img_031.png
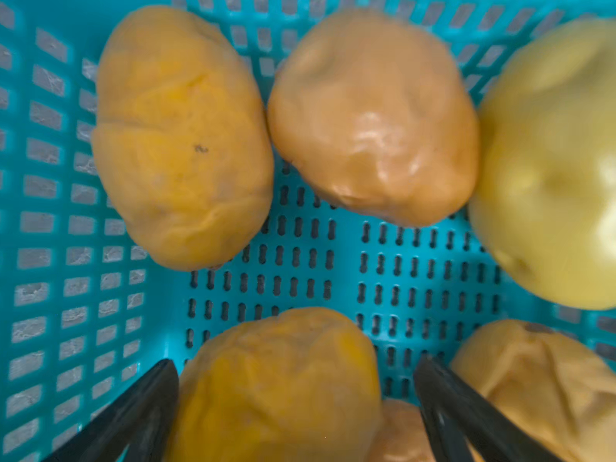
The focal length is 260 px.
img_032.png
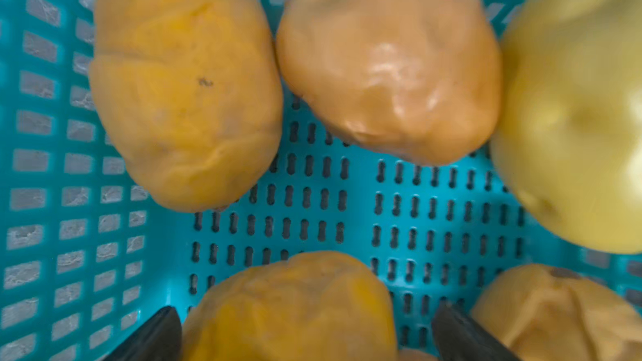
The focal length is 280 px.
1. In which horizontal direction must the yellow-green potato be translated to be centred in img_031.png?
left
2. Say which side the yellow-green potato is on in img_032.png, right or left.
right
